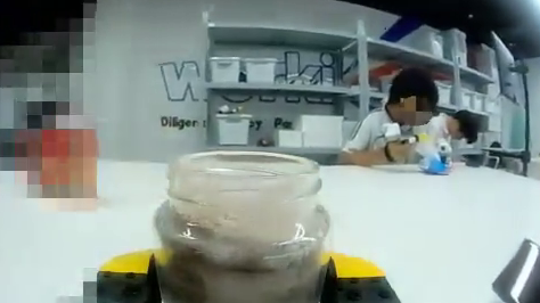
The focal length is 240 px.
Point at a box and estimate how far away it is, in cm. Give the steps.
Pixel: (223, 66)
Edge pixels: (211, 70), (239, 70)
Span in the image = 239 − 211 = 28 px
True span ≈ 25.4 cm
Distance = focal length × true span / span in the image = 240 × 25.4 / 28 = 217.7 cm
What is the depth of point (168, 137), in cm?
271.7
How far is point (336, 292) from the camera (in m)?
0.068
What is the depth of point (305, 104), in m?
2.662
